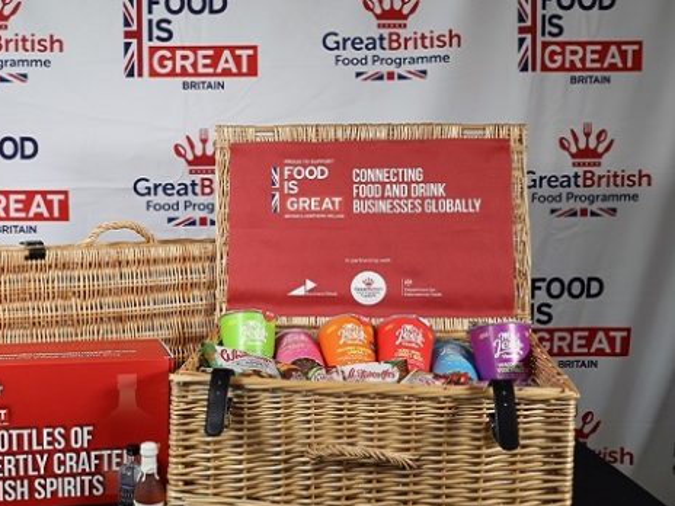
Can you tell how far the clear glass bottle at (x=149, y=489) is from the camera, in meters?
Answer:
About 1.584 meters
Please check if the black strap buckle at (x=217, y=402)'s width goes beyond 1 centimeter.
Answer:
Yep
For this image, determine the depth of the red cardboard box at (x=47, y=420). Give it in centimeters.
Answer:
About 163.5 centimeters
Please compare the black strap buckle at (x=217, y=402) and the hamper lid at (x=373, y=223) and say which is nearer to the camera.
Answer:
The black strap buckle
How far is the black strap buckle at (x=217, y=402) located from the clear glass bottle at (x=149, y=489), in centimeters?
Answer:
About 15.4 centimeters
